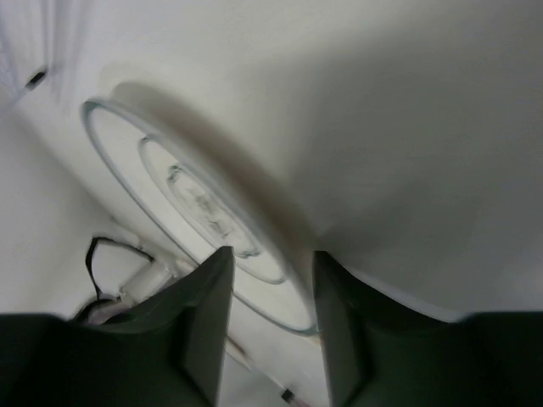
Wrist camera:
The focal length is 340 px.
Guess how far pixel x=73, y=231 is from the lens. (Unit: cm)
Its depth is about 78.7 cm.

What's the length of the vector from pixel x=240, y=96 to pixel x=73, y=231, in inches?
Roughly 32.8 in in a straight line.

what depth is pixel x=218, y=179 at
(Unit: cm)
14.4 cm or so.

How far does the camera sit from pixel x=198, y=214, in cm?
Depth: 22.3 cm.

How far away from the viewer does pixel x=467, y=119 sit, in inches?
Maybe 2.5 in.

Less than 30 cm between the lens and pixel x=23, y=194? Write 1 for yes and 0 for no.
0

